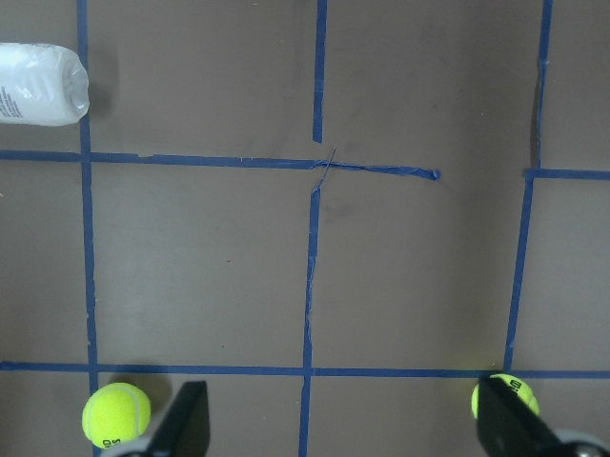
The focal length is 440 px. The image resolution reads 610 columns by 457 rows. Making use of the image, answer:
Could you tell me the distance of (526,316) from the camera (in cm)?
51.5

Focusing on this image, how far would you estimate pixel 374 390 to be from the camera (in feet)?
1.716

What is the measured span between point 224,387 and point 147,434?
0.108 meters

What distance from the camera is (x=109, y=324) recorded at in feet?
1.631

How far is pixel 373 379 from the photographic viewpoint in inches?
20.50

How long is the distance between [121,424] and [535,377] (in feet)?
1.541

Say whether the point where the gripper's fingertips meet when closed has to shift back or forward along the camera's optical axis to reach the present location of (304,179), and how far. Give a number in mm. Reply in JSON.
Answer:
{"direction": "forward", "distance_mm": 318}

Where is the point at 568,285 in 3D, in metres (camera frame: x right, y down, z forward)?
(0.303, 0.064, 0.510)

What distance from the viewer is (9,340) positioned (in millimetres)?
496

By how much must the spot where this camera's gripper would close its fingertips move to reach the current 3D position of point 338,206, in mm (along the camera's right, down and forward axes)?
(24, -84, 324)

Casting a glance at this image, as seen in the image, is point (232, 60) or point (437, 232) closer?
point (232, 60)

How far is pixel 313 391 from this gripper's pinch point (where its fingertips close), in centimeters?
38.4

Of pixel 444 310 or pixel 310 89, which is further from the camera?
pixel 444 310

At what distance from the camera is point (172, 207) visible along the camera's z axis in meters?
0.478

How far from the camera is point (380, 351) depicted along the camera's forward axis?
51.5 centimetres

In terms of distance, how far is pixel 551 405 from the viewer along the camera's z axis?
534mm

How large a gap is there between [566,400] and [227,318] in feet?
1.379

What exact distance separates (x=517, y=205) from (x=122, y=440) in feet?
1.611

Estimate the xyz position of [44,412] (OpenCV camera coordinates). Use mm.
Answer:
(-305, 213, 512)

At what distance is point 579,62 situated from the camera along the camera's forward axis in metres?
0.468

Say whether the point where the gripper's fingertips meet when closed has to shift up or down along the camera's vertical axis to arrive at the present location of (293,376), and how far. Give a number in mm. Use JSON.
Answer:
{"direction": "down", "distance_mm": 113}

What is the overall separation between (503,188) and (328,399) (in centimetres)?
31.5

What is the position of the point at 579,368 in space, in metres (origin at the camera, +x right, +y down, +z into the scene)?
(0.328, 0.167, 0.528)

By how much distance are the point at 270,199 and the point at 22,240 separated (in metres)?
0.272
